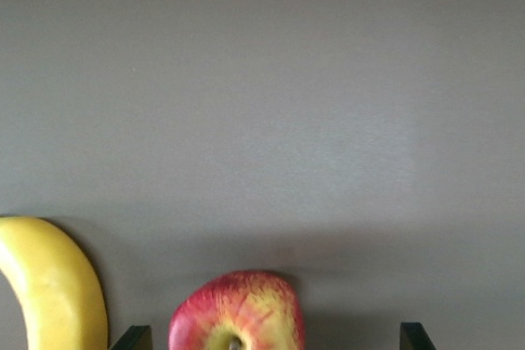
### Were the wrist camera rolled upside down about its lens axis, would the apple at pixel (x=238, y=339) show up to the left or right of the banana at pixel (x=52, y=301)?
left

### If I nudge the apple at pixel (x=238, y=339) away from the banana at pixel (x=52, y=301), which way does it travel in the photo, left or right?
right

